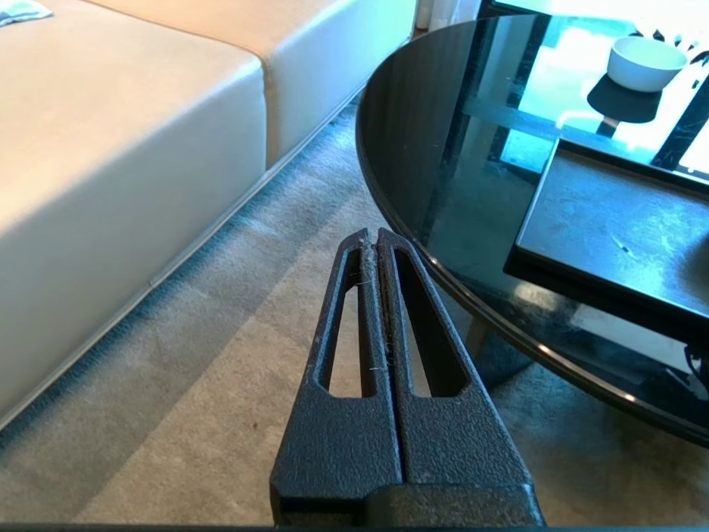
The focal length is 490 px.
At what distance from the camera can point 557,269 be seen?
1.749ft

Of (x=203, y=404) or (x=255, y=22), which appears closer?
(x=203, y=404)

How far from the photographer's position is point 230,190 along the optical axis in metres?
1.008

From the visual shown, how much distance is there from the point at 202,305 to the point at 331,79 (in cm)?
63.7

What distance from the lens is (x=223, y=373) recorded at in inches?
36.34

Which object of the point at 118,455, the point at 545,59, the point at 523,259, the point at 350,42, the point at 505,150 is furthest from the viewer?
the point at 350,42

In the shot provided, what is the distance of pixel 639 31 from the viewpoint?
103.9 centimetres

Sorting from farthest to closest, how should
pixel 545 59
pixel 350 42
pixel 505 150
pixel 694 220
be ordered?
1. pixel 350 42
2. pixel 545 59
3. pixel 505 150
4. pixel 694 220

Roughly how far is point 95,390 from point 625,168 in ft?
3.013

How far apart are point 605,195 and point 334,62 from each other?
792 mm

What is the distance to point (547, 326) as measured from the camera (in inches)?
19.38

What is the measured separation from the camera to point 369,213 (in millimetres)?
1279

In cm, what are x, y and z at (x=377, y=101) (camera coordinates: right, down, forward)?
(3.3, -24.8, 76.1)

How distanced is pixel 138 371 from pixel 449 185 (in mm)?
659

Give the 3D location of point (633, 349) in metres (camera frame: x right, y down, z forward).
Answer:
(0.264, 0.079, 0.482)

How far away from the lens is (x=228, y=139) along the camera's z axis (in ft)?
3.024

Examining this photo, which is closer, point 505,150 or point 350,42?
point 505,150

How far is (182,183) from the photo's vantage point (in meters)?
0.834

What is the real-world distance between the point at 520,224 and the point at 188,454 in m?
0.631

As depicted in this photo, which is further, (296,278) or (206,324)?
(296,278)

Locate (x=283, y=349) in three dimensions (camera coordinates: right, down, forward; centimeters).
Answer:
(-14.2, 16.6, 97.7)

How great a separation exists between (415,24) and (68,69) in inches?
70.74

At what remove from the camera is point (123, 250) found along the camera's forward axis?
0.758 metres
